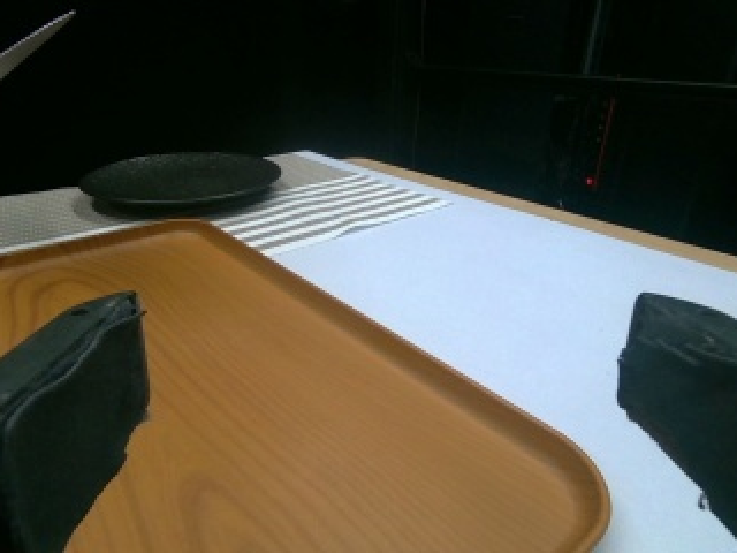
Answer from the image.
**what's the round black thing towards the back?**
a dark plate

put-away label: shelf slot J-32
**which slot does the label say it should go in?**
it should go in shelf slot J-32.

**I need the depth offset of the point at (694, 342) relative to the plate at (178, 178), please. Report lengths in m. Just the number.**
-0.48

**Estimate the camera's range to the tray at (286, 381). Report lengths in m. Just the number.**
0.25

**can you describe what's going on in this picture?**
a gripper with two dark jaws is held over a table covered with a white surface. there's a brown wood-grain tray up close, and a dark round plate sits further back near some striped cloth. the background is mostly black, with a small red light on the right.

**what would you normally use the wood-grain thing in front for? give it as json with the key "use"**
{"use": "carrying or serving food and drinks"}

